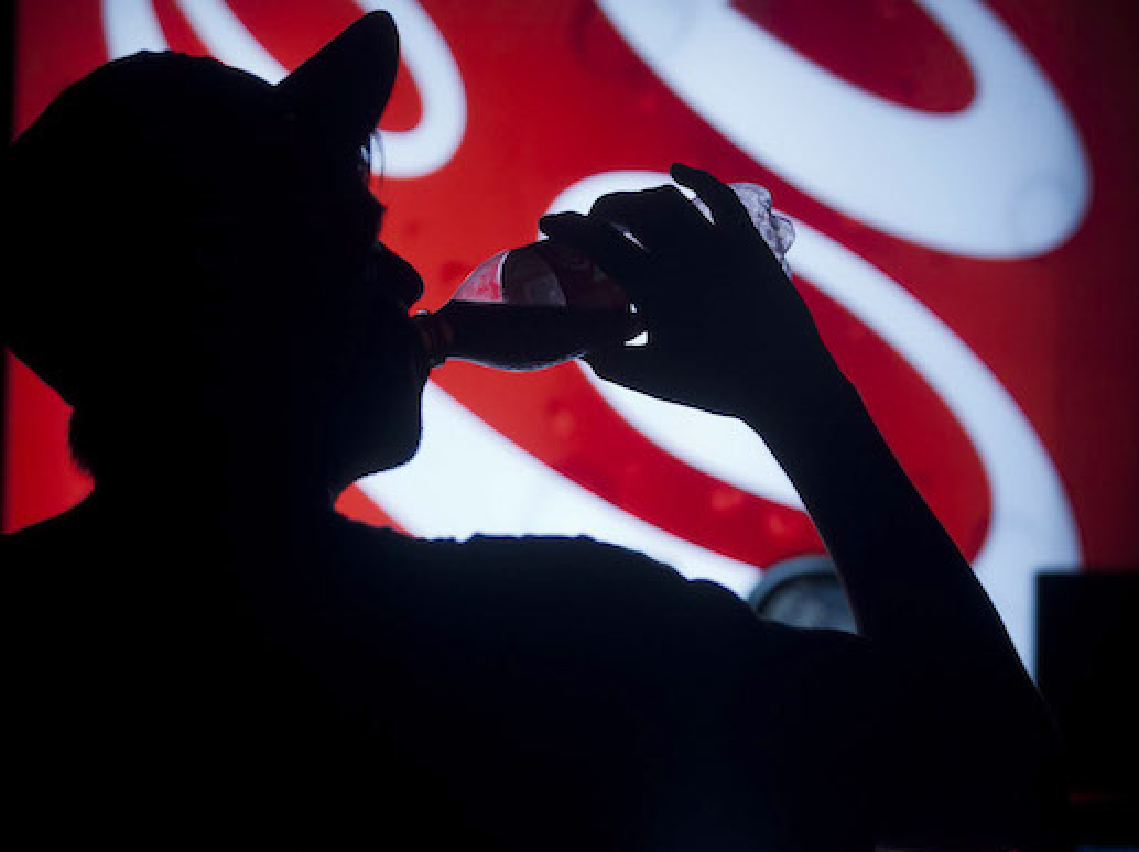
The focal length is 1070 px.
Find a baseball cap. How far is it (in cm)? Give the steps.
Location: (159, 183)
Edge pixels: (5, 320), (380, 12)
Size in the image = sqrt((380 - 5)^2 + (320 - 12)^2) = 485 px
True size: about 26.0 cm
Distance = focal length * true size / size in the image = 1070 * 26.0 / 485 = 57.4 cm
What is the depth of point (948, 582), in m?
0.60
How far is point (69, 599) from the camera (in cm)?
55.5
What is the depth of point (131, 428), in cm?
56.8
